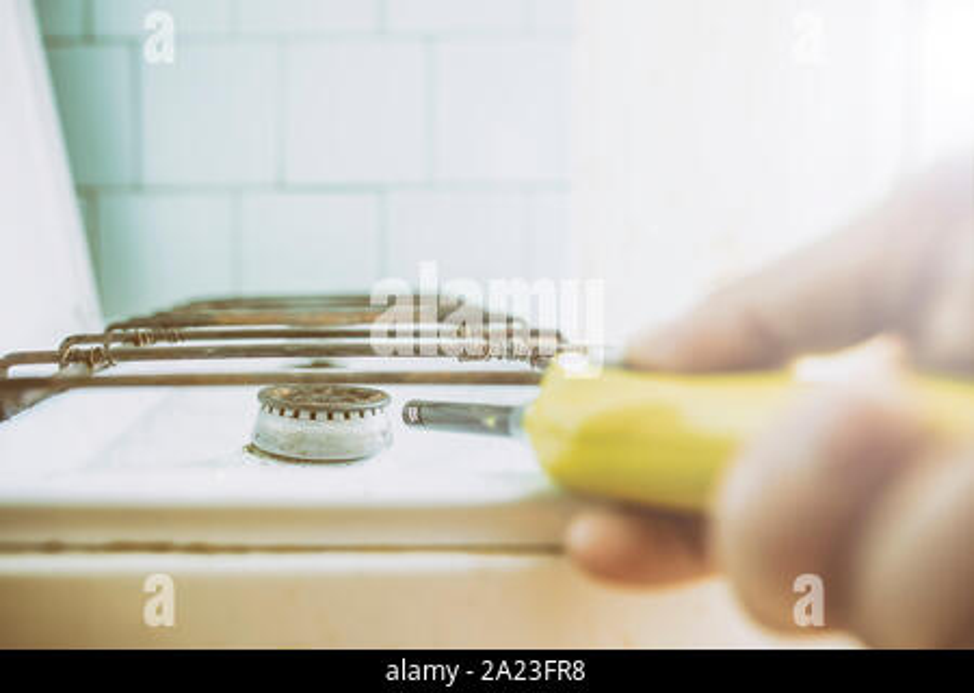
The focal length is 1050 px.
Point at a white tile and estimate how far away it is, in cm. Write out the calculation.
Pixel: (356, 113)
Endpoints: (286, 170), (423, 57)
Span in the image = sqrt((423 - 286)^2 + (170 - 57)^2) = 178 px
True span ≈ 15.7 cm
Depth = focal length * true span / span in the image = 1050 * 15.7 / 178 = 92.6 cm
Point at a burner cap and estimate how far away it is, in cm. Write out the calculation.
Pixel: (321, 423)
Endpoints: (254, 427), (388, 421)
Span in the image = sqrt((388 - 254)^2 + (427 - 421)^2) = 134 px
True span ≈ 7.3 cm
Depth = focal length * true span / span in the image = 1050 * 7.3 / 134 = 57.2 cm
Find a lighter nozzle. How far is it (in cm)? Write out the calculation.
Pixel: (462, 416)
Endpoints: (403, 412), (520, 421)
Span in the image = sqrt((520 - 403)^2 + (421 - 412)^2) = 117 px
True span ≈ 6.0 cm
Depth = focal length * true span / span in the image = 1050 * 6.0 / 117 = 53.8 cm
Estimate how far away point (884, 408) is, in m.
0.405
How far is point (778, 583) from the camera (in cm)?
42.4
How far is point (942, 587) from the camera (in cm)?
40.0
